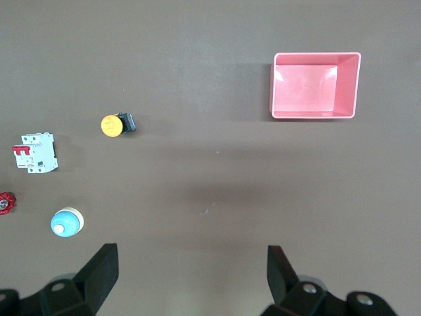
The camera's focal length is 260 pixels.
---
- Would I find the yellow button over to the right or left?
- left
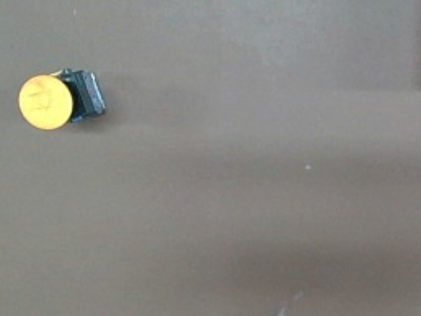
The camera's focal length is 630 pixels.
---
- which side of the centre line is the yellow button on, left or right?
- left
